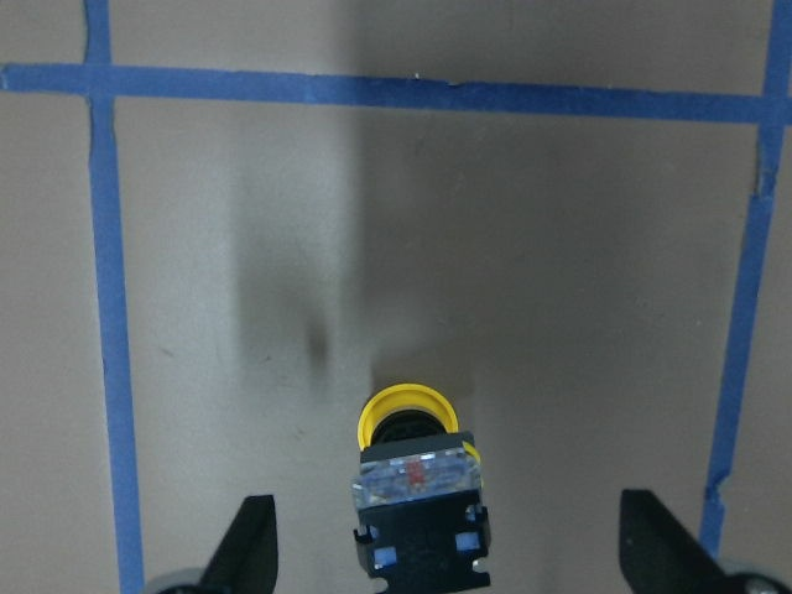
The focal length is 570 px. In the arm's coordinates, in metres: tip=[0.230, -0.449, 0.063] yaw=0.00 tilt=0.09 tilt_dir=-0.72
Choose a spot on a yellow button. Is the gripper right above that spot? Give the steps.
Yellow button: pixel (415, 494)
Going straight down, the gripper lands at: (444, 505)
Gap right in the image: about -0.008 m
Gap up in the image: about 0.006 m
Image right, in the arm's axes = (cos(yaw), sin(yaw)) = (cos(0.00), sin(0.00)) = (1.000, 0.000)
Image up, in the arm's axes = (-sin(yaw), cos(yaw)) = (0.000, 1.000)
Move = gap right * image right + gap up * image up = -0.008 * (1.000, 0.000) + 0.006 * (0.000, 1.000) = (-0.008, 0.006) m
Goal = tip + move = (0.230, -0.449) + (-0.008, 0.006) = (0.222, -0.443) m
Length of the move = sqrt((-0.008)^2 + 0.006^2) = 0.010 m
Lined up (within 0.02 m)? 0.010 < 0.02, so yes
